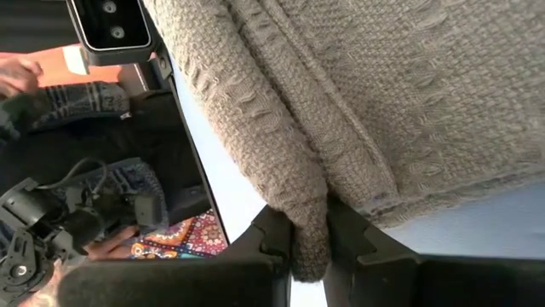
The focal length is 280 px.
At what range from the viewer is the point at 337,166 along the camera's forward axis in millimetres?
100

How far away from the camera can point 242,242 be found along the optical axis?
6.5cm

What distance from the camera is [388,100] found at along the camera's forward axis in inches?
3.98

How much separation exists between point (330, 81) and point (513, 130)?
0.200 ft

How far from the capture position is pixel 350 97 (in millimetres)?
106

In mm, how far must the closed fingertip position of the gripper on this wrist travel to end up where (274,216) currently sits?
31

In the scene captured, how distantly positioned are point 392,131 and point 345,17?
0.149ft

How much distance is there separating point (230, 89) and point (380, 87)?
2.16 inches

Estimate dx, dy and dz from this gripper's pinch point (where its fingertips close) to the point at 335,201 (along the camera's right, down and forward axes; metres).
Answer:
(0.010, -0.003, -0.019)

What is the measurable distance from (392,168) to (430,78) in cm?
3.4

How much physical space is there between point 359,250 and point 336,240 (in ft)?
0.04

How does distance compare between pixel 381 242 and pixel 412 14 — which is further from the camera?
pixel 412 14

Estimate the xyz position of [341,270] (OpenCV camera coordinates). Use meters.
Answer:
(0.018, 0.030, 0.072)

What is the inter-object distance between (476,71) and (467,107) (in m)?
0.01

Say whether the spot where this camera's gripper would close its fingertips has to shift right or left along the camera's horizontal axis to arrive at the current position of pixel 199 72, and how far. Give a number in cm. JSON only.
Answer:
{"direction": "left", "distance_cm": 3.7}

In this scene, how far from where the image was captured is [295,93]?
10.2cm

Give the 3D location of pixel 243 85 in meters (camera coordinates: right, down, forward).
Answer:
(-0.010, -0.024, 0.097)

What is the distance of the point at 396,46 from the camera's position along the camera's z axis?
0.316ft

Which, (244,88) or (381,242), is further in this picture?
(244,88)

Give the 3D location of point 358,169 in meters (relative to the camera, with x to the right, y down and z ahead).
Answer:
(0.031, 0.005, 0.100)

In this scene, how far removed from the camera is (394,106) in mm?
101

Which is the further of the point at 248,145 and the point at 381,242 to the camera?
the point at 248,145

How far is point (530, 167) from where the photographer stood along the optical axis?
0.09 metres

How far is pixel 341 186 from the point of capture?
100 mm
